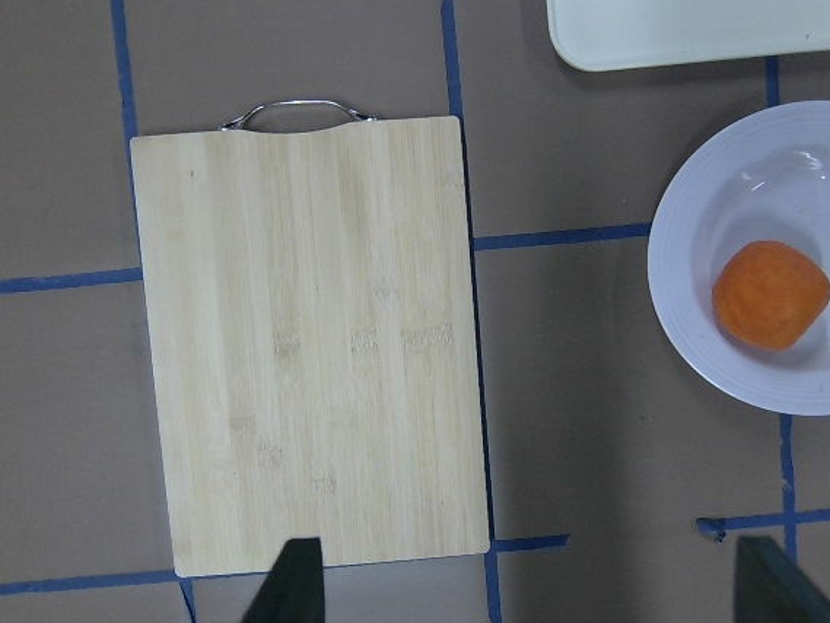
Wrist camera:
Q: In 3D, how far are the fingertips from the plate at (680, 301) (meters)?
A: 0.374
